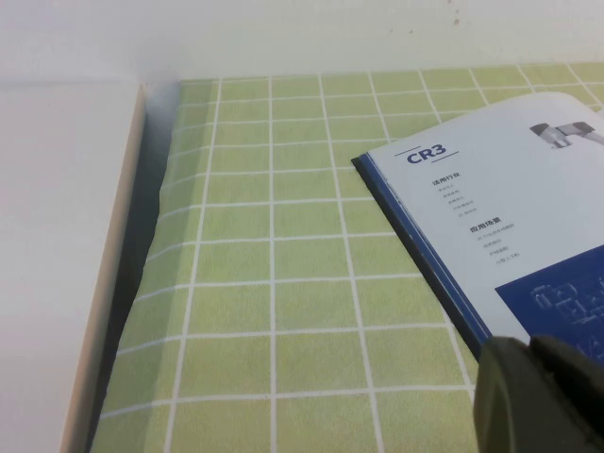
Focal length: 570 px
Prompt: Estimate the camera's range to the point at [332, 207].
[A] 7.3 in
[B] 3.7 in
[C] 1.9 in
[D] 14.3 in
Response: D

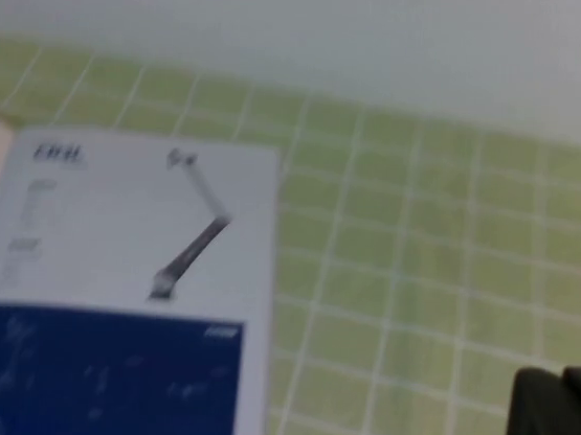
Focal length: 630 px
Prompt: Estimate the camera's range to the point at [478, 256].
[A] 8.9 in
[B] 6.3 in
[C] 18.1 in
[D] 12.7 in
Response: C

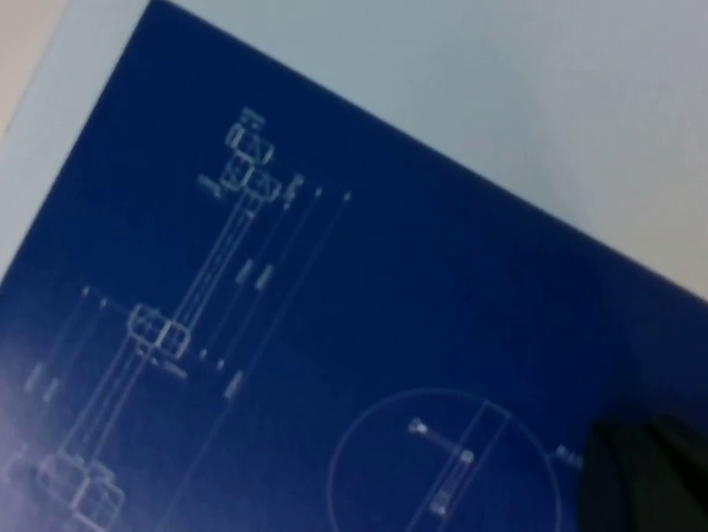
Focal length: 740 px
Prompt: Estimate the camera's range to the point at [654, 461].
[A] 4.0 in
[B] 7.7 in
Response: A

